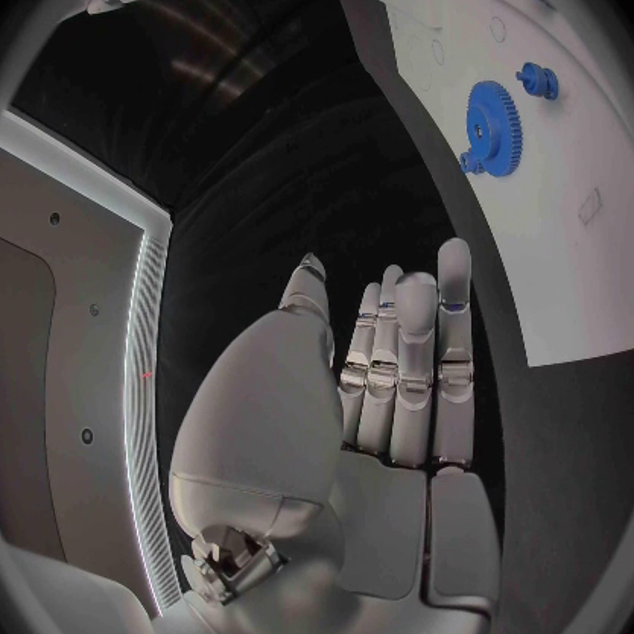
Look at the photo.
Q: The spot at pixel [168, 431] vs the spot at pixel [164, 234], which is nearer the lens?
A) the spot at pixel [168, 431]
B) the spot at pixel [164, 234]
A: A
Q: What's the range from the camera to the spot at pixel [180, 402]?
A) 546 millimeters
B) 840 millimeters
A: B
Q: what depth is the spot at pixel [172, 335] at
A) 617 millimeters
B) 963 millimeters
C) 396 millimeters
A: B
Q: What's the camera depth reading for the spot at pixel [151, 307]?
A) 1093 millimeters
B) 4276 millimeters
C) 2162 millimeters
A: A
